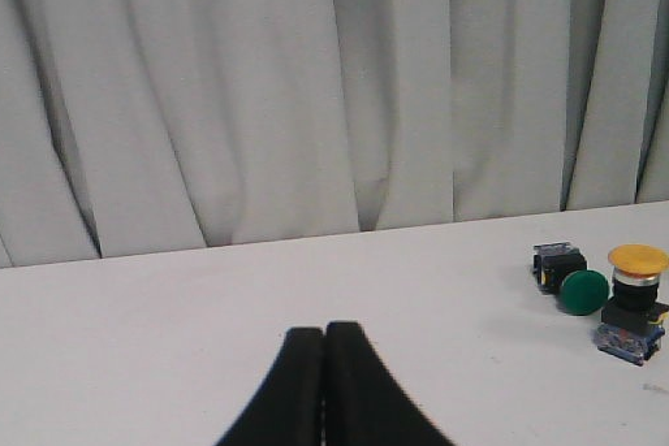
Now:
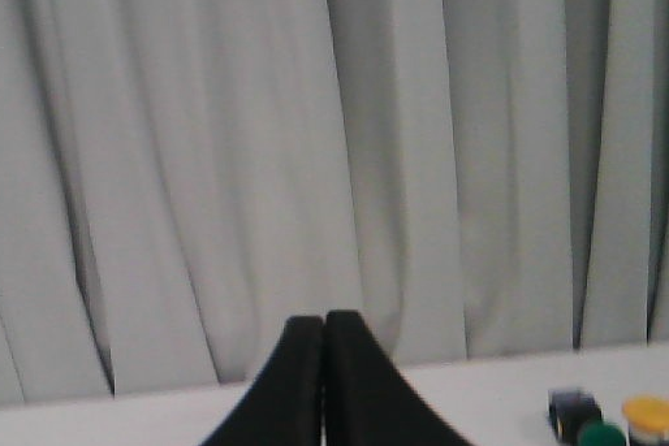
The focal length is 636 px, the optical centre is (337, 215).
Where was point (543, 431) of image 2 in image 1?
[526, 280]
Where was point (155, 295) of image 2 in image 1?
[135, 157]
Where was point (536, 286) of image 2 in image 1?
[527, 145]
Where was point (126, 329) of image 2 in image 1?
[108, 191]
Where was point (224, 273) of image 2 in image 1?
[206, 134]
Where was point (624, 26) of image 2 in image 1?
out of view
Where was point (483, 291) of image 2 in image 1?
[473, 152]
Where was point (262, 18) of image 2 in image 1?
out of view
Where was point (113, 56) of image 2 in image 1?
out of view
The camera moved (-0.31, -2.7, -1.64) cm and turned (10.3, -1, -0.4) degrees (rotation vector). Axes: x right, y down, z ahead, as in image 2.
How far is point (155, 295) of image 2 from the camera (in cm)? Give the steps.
Same point in image 1: (135, 157)
Lens distortion: small
Without the rotation = (135, 157) rotated by (-10.3, 1, 0.4) degrees = (147, 270)
Disparity in y = 270 - 295 = -25 px
Pixels from centre = 270 - 215 = 55 px
Depth = (focal length · move down - pixels from centre · move ahead) / disparity = (636 · (-2.7) - 55 · (-1.64)) / (-25) = (-1717.2 - (-90.2)) / (-25) = -1627 / (-25) = 65.1 cm
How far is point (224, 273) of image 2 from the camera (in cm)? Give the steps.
Same point in image 1: (206, 134)
Lens distortion: small
Without the rotation = (206, 134) rotated by (-10.3, 1, 0.4) degrees = (219, 248)
Disparity in y = 248 - 273 = -25 px
Pixels from centre = 248 - 215 = 33 px
Depth = (focal length · move down - pixels from centre · move ahead) / disparity = (636 · (-2.7) - 33 · (-1.64)) / (-25) = (-1717.2 - (-54.12)) / (-25) = -1663.08 / (-25) = 66.5 cm
